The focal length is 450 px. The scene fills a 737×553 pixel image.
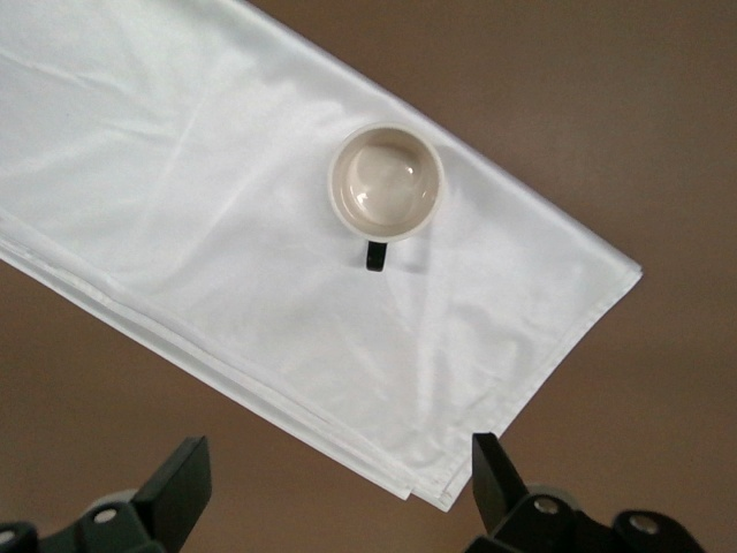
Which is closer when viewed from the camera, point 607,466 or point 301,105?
point 301,105

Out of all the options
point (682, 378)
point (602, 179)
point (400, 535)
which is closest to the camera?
point (602, 179)

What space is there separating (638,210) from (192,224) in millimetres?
447

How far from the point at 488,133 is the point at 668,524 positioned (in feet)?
1.268

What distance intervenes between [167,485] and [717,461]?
57.6 centimetres

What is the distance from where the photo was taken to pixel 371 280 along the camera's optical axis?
0.461 m

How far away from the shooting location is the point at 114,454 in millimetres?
526

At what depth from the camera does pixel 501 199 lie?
43.4cm

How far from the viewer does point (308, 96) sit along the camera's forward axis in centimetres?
42.8

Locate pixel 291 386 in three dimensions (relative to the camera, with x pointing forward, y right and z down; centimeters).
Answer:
(49.0, -8.7, 11.9)

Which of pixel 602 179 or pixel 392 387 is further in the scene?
pixel 392 387

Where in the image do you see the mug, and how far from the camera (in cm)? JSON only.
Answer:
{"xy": [387, 186], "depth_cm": 44.1}

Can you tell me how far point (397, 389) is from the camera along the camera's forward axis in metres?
0.482

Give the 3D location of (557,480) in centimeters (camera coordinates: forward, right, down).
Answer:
(49.4, 20.8, 22.6)

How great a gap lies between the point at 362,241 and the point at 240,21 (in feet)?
0.781

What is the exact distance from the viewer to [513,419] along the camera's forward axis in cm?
48.3

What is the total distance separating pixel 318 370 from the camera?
1.589 ft

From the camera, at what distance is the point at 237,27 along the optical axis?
0.419 m
